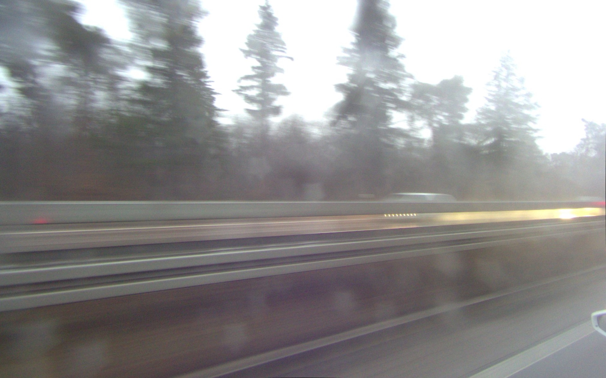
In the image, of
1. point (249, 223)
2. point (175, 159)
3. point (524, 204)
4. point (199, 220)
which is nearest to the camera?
point (199, 220)

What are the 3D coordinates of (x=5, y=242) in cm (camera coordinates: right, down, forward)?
(-247, 41, 256)

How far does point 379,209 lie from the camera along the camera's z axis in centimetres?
467

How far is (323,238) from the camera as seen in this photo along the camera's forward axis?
4555 millimetres

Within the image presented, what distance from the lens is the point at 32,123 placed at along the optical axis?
23200mm

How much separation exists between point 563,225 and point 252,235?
26.2 ft

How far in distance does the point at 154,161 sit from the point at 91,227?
2450 centimetres

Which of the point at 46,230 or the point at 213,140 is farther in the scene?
the point at 213,140

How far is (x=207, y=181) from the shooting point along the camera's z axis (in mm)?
28359

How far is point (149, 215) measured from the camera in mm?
3044

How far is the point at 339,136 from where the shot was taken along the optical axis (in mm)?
36855

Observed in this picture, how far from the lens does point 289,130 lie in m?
31.4

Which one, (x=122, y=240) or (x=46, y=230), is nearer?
(x=46, y=230)

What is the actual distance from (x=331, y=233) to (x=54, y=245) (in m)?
3.47

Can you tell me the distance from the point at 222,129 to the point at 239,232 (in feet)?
93.7

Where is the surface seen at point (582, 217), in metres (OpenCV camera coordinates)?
(7.96, 0.73, 8.91)

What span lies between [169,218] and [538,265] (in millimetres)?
5887

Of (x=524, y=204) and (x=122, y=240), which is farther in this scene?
(x=524, y=204)

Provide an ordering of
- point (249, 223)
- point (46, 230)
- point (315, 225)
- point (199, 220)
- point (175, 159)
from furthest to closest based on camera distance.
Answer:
1. point (175, 159)
2. point (315, 225)
3. point (249, 223)
4. point (199, 220)
5. point (46, 230)

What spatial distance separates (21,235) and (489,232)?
22.2 ft

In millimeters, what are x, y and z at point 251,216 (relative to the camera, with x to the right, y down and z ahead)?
(-630, 280, 3646)

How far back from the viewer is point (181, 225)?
332 centimetres

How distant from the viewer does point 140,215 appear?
303cm
